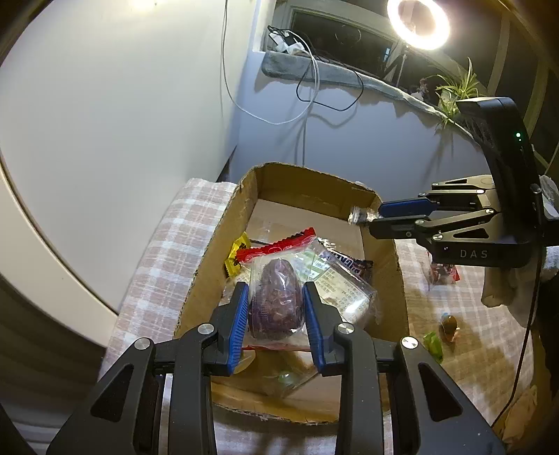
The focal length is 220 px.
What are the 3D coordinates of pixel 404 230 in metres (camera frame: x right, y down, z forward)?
(0.104, -0.001, 0.151)

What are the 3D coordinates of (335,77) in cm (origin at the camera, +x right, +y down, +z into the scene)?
(17.5, -44.1, 48.2)

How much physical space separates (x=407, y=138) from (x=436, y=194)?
58.7cm

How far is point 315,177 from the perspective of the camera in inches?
10.74

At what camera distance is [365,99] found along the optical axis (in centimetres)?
51.8

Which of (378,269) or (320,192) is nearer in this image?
(378,269)

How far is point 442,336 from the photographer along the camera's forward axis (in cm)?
19.9

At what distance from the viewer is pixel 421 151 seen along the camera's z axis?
59.6 cm

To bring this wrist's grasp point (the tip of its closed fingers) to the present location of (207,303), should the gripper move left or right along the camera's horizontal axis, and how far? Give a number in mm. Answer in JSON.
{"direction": "left", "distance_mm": 55}

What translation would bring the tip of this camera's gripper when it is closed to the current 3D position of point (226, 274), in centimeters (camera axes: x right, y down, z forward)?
(-4.7, 0.7, 7.4)

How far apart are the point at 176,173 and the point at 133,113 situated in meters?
0.143

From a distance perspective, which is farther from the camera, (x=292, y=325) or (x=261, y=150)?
(x=261, y=150)

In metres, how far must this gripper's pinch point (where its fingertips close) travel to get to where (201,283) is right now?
0.062

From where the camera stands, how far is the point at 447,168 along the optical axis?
2.015 ft

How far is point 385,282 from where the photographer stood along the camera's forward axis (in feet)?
0.644

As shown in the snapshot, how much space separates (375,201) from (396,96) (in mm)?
490

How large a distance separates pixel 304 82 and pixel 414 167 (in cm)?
49.4

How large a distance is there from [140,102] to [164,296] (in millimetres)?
199

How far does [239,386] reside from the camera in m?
0.145

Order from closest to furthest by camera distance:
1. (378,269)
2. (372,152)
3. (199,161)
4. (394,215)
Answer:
(394,215) < (378,269) < (199,161) < (372,152)

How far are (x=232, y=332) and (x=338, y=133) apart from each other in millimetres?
678

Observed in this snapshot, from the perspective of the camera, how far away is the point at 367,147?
63.4cm

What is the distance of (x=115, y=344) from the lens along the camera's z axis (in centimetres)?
14.4

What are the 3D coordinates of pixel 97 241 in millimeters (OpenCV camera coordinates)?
(-156, 8, 142)

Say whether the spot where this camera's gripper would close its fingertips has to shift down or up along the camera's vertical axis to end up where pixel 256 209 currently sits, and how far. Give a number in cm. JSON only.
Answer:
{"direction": "up", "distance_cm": 6.4}

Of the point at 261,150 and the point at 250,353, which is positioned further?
the point at 261,150

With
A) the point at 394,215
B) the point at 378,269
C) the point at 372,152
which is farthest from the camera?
the point at 372,152
